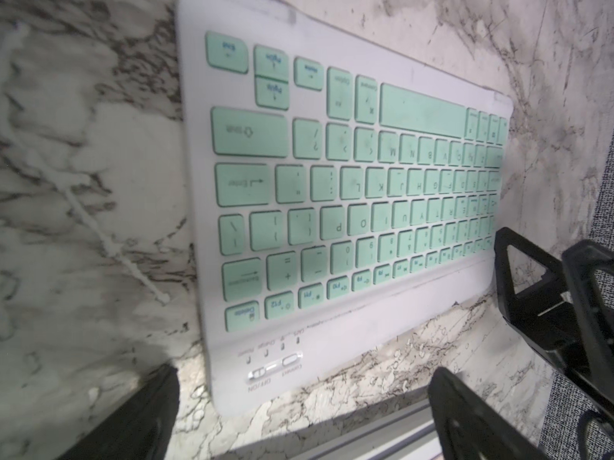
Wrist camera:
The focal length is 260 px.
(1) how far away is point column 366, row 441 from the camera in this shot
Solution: 151 mm
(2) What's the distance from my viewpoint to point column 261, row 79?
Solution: 95 mm
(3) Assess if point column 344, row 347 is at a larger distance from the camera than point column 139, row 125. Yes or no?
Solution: Yes
